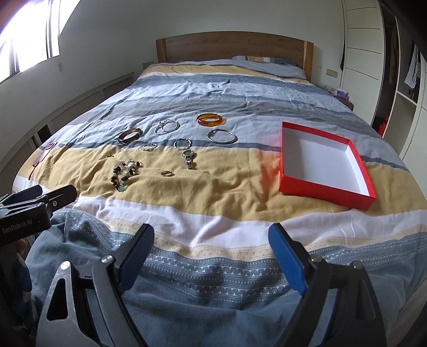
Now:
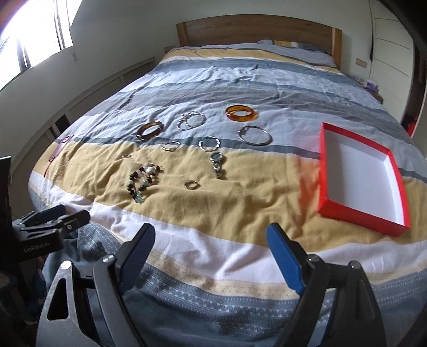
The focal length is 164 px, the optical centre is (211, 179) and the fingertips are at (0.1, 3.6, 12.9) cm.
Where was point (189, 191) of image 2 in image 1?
[165, 177]
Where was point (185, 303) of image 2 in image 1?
[165, 266]
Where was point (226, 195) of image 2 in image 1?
[196, 179]
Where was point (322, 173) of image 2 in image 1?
[281, 159]
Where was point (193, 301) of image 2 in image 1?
[172, 264]
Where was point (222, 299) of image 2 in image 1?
[198, 262]
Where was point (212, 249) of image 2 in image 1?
[185, 222]
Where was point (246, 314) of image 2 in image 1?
[221, 274]
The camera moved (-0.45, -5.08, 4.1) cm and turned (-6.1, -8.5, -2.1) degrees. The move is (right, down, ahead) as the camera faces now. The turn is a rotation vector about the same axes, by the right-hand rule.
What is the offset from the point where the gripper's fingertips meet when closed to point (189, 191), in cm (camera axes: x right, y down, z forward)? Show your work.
Same point in image 1: (165, 177)
Lens distortion: small
Corrected for the turn = (165, 177) rotated by (6.1, 8.5, 2.1) degrees = (191, 159)
Disparity in y = 159 − 191 = -32 px
Pixels from centre = 159 − 179 = -20 px
Depth = (focal length × move down − pixels from centre × move ahead) / disparity = (164 × (-5.08) − (-20) × 4.1) / (-32) = (-833.12 − (-82)) / (-32) = -751.12 / (-32) = 23.5 cm
Right of the camera = (x − centre x) × depth / focal length = (189 − 211) × 23.5 / 164 = -3.2 cm
Down from the camera = (y − centre y) × depth / focal length = (191 − 179) × 23.5 / 164 = 1.7 cm
From the fingertips = (right, down, depth) − fingertips = (-3.2, 1.7, 23.5) − (0.1, 3.6, 12.9) = (-3.3, -1.9, 10.6) cm
Would closing now pinch that exact spot? no
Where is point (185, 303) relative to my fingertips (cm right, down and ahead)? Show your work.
Same point in image 1: (165, 266)
Lens distortion: too large to triangulate
Depth by eye ≈ 13.8 cm
Right of the camera ≈ -2.8 cm
Down from the camera ≈ 13.4 cm
From the fingertips = (right, down, depth) − fingertips = (-2.8, 13.4, 13.8) − (0.1, 3.6, 12.9) = (-2.9, 9.8, 0.9) cm
Would closing now pinch that exact spot? no
